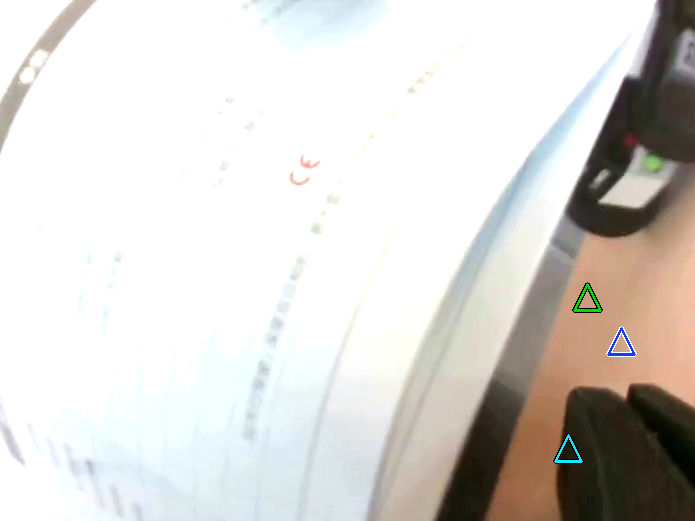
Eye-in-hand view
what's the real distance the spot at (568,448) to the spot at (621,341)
about 5.4 cm
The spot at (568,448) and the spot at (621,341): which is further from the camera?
the spot at (621,341)
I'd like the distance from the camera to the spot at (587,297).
about 16.2 cm
